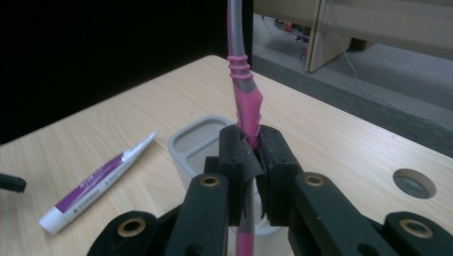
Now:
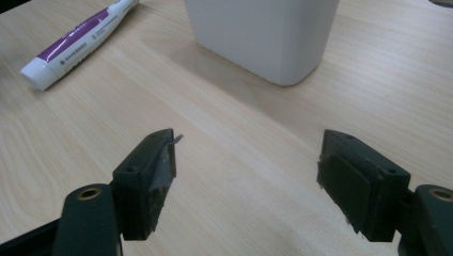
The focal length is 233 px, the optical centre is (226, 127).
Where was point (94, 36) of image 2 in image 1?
[107, 182]
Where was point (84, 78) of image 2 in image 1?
[91, 223]
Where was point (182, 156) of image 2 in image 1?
out of view
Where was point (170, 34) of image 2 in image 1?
[170, 183]
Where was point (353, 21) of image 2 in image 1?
hidden
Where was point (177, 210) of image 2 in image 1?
out of view
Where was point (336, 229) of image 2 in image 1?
out of view
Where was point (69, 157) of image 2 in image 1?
out of view
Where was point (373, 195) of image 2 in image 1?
on the gripper
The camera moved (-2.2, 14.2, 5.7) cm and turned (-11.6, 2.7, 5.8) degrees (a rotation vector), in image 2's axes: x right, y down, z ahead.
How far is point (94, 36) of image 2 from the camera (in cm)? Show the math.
Match in image 1: (107, 182)
Lens distortion: small
With the camera's turn undone = (107, 182) rotated by (11.6, -2.7, -5.8) degrees = (101, 147)
Parallax in y = 147 − 36 = 111 px
Pixels from centre = 147 − 127 = 20 px
Depth = (focal length × move down − pixels from centre × move ahead) / parallax = (233 × 14.2 − 20 × 5.7) / 111 = (3308.6 − 114) / 111 = 3194.6 / 111 = 28.8 cm
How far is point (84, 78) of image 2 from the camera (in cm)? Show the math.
Match in image 1: (91, 223)
Lens distortion: small
With the camera's turn undone = (91, 223) rotated by (11.6, -2.7, -5.8) degrees = (93, 186)
Parallax in y = 186 − 78 = 108 px
Pixels from centre = 186 − 127 = 59 px
Depth = (focal length × move down − pixels from centre × move ahead) / parallax = (233 × 14.2 − 59 × 5.7) / 108 = (3308.6 − 336.3) / 108 = 2972.3 / 108 = 27.5 cm
